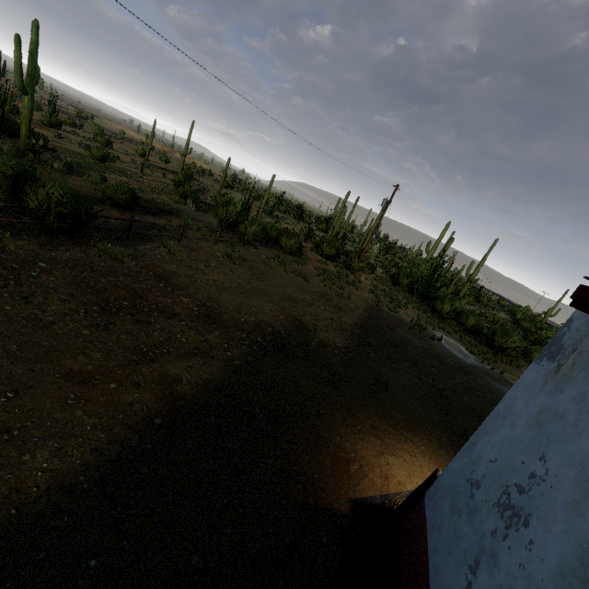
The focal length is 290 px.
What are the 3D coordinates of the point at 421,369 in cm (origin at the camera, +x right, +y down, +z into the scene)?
(513, 302, 1185)

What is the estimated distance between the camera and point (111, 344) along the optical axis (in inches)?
224

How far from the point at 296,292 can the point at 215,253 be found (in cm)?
445

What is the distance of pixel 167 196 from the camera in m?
26.5

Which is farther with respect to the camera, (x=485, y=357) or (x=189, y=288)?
(x=485, y=357)

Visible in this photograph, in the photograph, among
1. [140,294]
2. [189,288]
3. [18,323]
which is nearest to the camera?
[18,323]

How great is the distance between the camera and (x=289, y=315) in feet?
36.3

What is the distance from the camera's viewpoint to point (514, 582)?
2.26 m

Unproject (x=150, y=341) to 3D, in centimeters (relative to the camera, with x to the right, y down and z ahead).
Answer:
(-306, 101, 626)

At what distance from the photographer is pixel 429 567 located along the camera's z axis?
3.31 metres

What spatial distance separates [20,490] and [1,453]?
57 centimetres

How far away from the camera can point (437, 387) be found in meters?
10.7

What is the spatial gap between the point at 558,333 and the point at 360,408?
4.74m

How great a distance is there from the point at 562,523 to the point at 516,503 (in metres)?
0.53

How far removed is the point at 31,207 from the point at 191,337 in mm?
6415

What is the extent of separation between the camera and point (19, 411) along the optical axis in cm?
388

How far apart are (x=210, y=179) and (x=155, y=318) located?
242 feet

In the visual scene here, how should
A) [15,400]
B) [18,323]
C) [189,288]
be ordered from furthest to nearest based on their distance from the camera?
[189,288]
[18,323]
[15,400]

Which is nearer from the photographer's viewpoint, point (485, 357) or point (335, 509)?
point (335, 509)

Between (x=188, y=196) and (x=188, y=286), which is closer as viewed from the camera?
(x=188, y=286)

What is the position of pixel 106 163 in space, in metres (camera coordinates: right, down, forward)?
(-20.24, -14.10, 31.67)

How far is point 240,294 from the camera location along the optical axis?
36.4 feet

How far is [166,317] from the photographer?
7.44 m
